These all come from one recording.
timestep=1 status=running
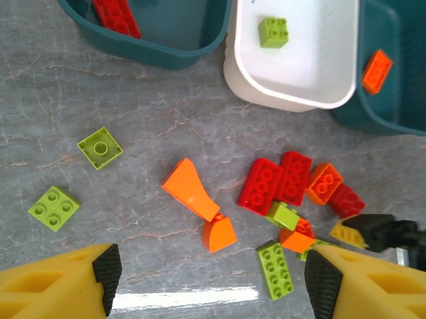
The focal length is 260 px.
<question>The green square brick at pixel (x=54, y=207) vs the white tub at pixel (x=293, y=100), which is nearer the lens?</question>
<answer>the green square brick</answer>
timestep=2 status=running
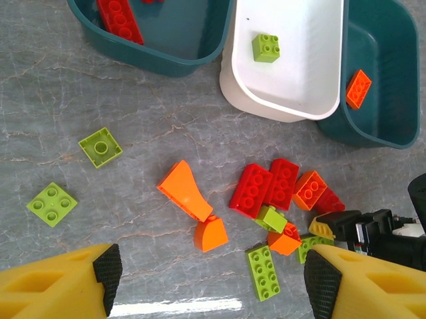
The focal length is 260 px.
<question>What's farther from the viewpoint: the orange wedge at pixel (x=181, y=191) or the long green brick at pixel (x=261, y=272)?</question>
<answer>the long green brick</answer>
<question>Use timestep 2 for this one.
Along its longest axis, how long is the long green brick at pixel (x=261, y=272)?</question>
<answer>66 millimetres</answer>
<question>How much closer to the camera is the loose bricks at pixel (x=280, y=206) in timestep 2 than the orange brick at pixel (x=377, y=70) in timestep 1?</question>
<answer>56 millimetres</answer>
